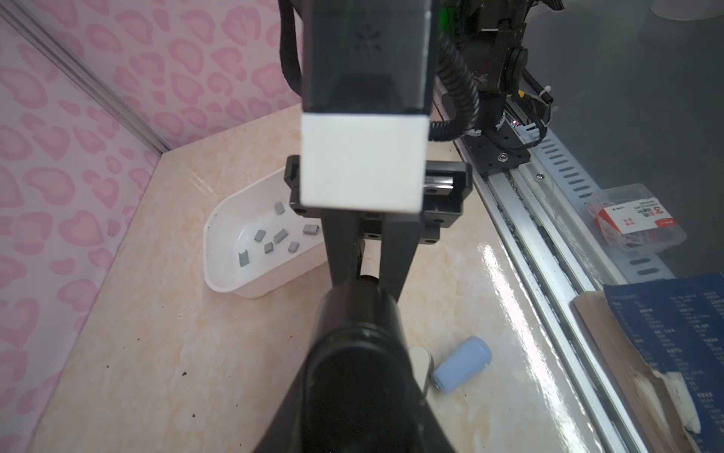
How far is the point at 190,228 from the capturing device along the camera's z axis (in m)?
0.509

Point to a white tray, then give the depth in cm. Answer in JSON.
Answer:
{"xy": [219, 270], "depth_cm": 37.2}

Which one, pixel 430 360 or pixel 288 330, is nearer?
pixel 430 360

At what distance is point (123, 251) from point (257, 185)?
1.184 feet

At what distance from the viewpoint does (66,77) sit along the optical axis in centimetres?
55.1

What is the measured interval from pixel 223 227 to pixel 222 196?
0.142 meters

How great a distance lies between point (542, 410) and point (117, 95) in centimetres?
96.8

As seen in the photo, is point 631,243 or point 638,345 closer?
point 638,345

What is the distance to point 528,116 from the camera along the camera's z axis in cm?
40.3

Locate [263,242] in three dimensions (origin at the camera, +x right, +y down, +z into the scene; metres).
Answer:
(-0.152, 0.027, 0.431)

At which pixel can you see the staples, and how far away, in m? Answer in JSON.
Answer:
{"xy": [281, 236], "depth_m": 0.420}

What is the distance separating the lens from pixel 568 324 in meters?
0.263

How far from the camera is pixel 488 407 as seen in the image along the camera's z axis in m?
0.247

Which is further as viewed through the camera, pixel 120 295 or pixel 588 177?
pixel 120 295

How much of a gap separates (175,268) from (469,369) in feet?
1.611

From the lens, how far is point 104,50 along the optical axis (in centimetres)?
55.6

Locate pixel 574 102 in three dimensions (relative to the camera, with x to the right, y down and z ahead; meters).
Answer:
(0.349, -0.180, 0.396)

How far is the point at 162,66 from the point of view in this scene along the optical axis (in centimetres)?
59.4

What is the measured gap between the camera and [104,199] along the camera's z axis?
1.869 ft
